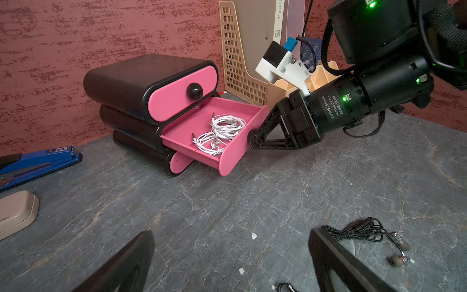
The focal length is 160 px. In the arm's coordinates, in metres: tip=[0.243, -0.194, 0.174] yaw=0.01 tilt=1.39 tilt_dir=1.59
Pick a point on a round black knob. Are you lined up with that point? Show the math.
Round black knob: pixel (195, 89)
Where the gripper would land, going straight down: below the picture
Error right in the picture ≈ -0.066 m
Error up in the picture ≈ 0.253 m
Picture right, in the arm's axes = (cos(yaw), sin(yaw)) = (cos(0.01), sin(0.01)) = (1.000, 0.010)
Picture up, in the arm's axes = (-sin(yaw), cos(yaw)) = (-0.010, 1.000)
Move = error right × picture right + error up × picture up = -0.066 × (1.000, 0.010) + 0.253 × (-0.010, 1.000) = (-0.069, 0.252) m
Goal = tip + move = (0.243, -0.194) + (-0.069, 0.252) = (0.174, 0.058) m
Length of the move = √((-0.069)² + 0.252²) = 0.261 m
Lined up (within 0.02 m)? 0.261 ≥ 0.02, so no
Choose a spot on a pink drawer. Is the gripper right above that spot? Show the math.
Pink drawer: pixel (169, 98)
Where the gripper would land, going straight down: below the picture
Error right in the picture ≈ -0.105 m
Error up in the picture ≈ 0.218 m
Picture right, in the arm's axes = (cos(yaw), sin(yaw)) = (cos(0.01), sin(0.01)) = (1.000, 0.010)
Picture up, in the arm's axes = (-sin(yaw), cos(yaw)) = (-0.010, 1.000)
Move = error right × picture right + error up × picture up = -0.105 × (1.000, 0.010) + 0.218 × (-0.010, 1.000) = (-0.107, 0.217) m
Goal = tip + move = (0.243, -0.194) + (-0.107, 0.217) = (0.136, 0.023) m
Length of the move = √((-0.107)² + 0.217²) = 0.242 m
Lined up (within 0.02 m)? 0.242 ≥ 0.02, so no
